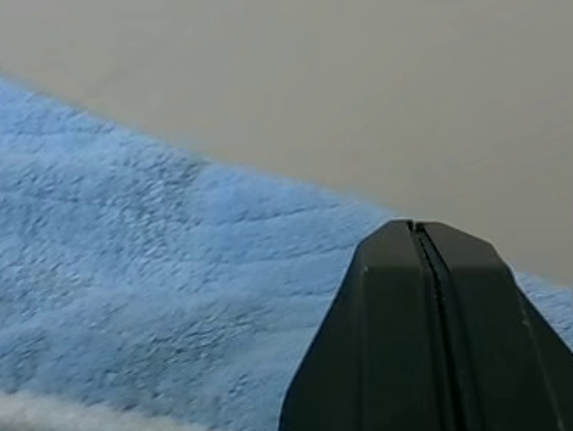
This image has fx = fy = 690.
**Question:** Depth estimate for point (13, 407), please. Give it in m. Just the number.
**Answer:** 0.101

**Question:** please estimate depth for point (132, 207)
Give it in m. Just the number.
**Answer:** 0.145

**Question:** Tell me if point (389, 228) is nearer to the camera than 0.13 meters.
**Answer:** Yep

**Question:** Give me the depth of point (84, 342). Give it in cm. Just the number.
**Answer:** 10.6

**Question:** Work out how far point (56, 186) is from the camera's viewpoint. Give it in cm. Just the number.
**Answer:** 15.1

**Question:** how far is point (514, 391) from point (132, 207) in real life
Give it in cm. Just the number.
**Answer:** 9.9

